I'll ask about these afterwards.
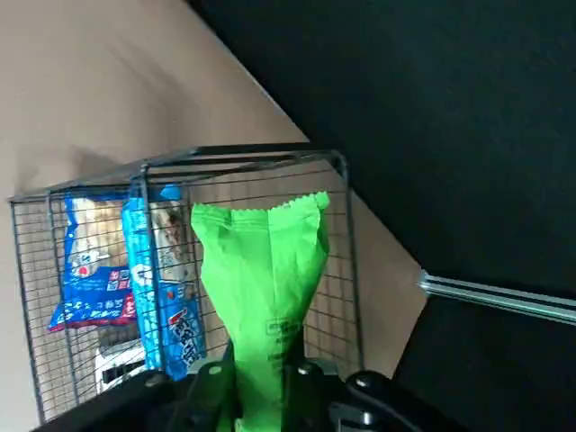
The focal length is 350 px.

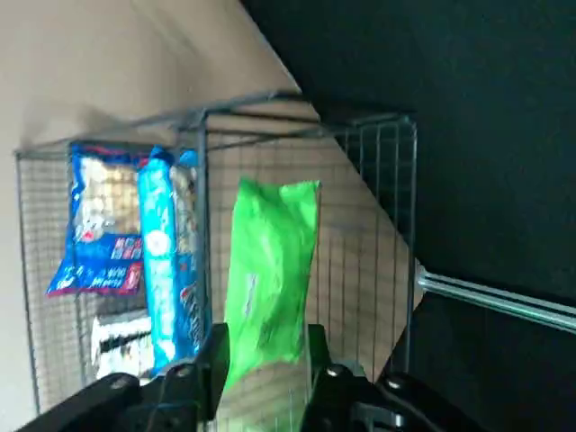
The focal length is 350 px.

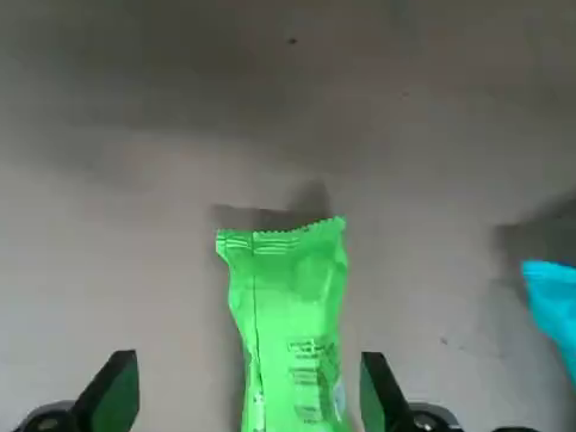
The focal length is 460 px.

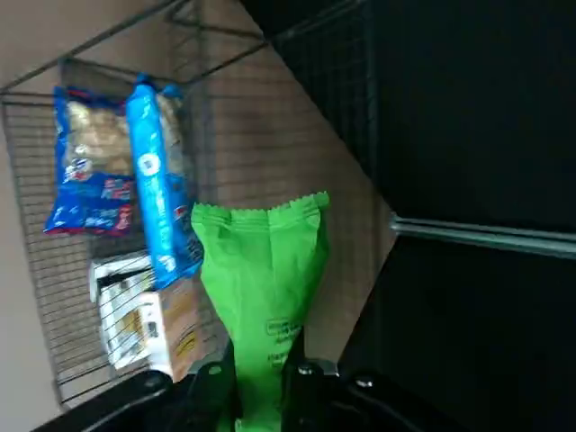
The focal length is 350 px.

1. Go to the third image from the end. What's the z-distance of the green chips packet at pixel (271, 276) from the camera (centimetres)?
18.9
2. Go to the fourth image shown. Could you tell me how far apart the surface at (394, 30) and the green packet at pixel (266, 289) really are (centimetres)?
56.7
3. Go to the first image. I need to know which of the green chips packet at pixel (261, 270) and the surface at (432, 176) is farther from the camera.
surface at (432, 176)
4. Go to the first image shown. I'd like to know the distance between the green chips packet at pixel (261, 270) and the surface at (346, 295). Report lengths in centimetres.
70.0
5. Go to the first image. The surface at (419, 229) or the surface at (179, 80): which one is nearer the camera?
surface at (179, 80)
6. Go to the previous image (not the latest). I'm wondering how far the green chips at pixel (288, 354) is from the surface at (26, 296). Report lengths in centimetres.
13.3
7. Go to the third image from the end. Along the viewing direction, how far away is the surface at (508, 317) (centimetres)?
77.5
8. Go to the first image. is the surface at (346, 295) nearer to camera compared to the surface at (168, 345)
nope
